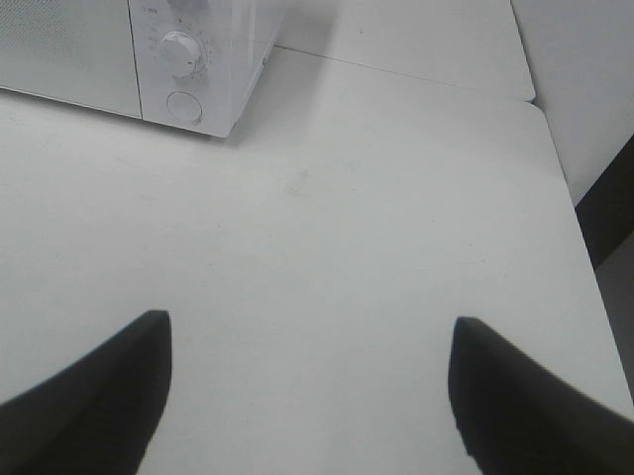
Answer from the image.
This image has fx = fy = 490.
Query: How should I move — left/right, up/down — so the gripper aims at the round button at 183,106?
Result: 12.6 cm left / 0.0 cm up.
